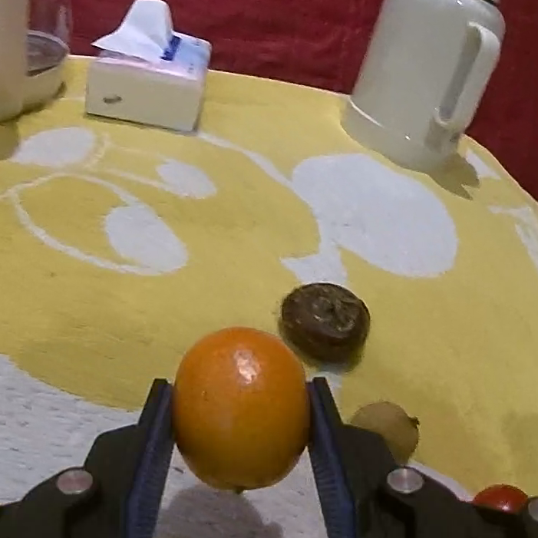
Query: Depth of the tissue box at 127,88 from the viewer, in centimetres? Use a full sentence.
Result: The tissue box at 127,88 has a depth from the camera of 34.4 centimetres.
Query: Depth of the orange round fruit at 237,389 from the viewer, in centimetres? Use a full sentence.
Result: The orange round fruit at 237,389 has a depth from the camera of 10.4 centimetres.
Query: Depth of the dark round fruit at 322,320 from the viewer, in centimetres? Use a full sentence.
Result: The dark round fruit at 322,320 has a depth from the camera of 21.0 centimetres.
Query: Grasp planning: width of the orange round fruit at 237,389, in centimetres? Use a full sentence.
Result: Width-wise, the orange round fruit at 237,389 comes in at 3.2 centimetres.
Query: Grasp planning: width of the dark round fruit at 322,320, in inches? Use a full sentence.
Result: The breadth of the dark round fruit at 322,320 is about 1.7 inches.
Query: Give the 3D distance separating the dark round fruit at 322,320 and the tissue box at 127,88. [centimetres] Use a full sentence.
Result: distance from the dark round fruit at 322,320 to the tissue box at 127,88 is roughly 24.7 centimetres
